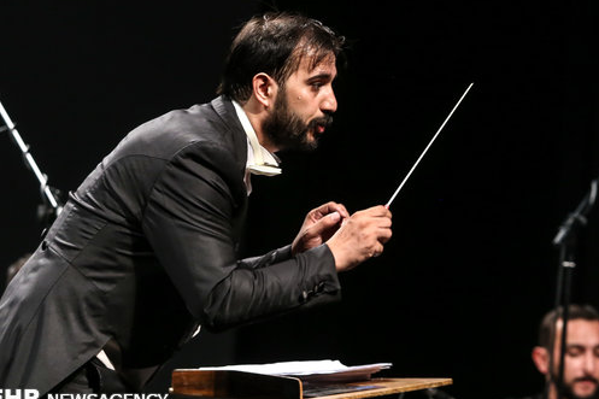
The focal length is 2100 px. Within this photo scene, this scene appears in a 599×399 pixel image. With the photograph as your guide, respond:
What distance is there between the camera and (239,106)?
4.63m

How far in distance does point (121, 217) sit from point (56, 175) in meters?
4.83

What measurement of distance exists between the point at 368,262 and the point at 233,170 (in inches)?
159

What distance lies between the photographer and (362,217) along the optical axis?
417 centimetres

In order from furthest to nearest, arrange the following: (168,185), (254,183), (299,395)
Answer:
(254,183)
(168,185)
(299,395)

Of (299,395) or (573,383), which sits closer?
(299,395)

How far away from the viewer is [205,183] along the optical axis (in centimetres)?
406

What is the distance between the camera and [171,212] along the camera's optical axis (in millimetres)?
3992

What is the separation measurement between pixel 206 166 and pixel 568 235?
3.77 metres

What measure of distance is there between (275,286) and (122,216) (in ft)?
1.21

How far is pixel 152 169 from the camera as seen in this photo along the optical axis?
4092 millimetres

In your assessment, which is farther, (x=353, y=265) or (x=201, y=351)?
(x=201, y=351)

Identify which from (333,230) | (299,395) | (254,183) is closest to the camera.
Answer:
(299,395)

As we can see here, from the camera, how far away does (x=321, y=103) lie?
15.3ft

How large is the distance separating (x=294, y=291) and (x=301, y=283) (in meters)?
0.03

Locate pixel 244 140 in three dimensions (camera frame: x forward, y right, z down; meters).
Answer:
(4.37, -0.12, -0.12)

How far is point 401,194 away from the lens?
7.83 metres

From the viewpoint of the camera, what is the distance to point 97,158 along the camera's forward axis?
886 centimetres

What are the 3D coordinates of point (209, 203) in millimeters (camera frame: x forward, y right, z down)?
(4037, -174, 7)

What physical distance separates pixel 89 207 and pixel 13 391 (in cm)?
43

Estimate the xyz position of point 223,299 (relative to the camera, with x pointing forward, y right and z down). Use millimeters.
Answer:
(3889, -141, 186)

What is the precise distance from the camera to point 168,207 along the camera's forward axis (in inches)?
158

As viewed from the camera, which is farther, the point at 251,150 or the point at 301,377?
the point at 251,150
